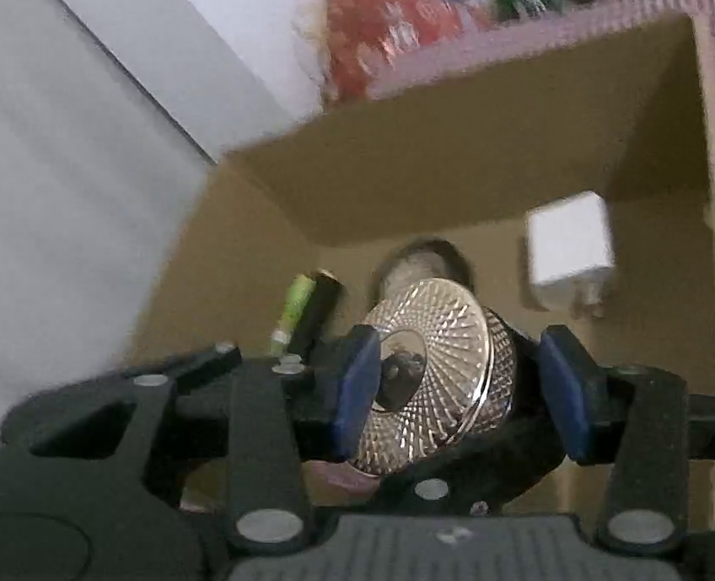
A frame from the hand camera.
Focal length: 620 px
[request] I need to know if the spot at (548, 61) is closer than 4 inches to the camera.
[reply] no
[request] need distance the spot at (145, 187) to the spot at (67, 236)
[inches]
[reply] The distance is about 8.3 inches.
[request] Verify: the spot at (45, 86) has smaller depth from the camera than the spot at (585, 18).
[reply] no
[request] Please tell me whether the spot at (314, 13) or the spot at (107, 468) is farther from the camera.
[reply] The more distant is the spot at (314, 13).
